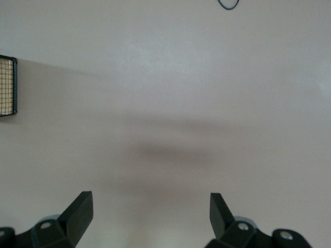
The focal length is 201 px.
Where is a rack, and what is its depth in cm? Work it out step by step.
Pixel: (8, 85)
Edges: (8, 56), (8, 115)
Span in the image = 115 - 56 = 59 px
Physical span ≈ 15.9 cm
Depth = focal length * physical span / span in the image = 201 * 15.9 / 59 = 54.2 cm
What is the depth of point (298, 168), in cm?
59.7
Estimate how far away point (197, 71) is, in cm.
54.6
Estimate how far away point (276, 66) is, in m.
0.54
